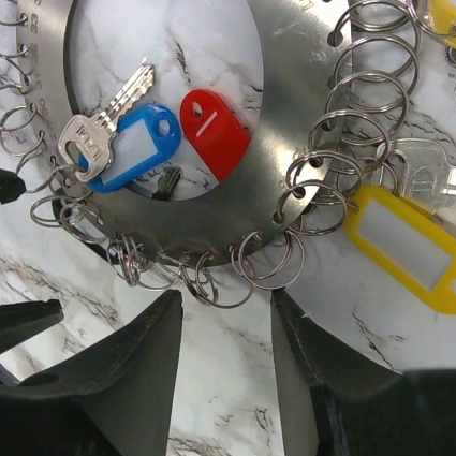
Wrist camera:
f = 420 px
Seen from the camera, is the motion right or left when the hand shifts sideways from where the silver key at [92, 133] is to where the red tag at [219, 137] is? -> right
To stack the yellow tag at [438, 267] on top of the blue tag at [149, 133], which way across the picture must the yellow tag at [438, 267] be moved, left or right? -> left
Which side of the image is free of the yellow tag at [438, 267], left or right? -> left
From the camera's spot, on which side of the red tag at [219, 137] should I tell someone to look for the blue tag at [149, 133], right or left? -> left
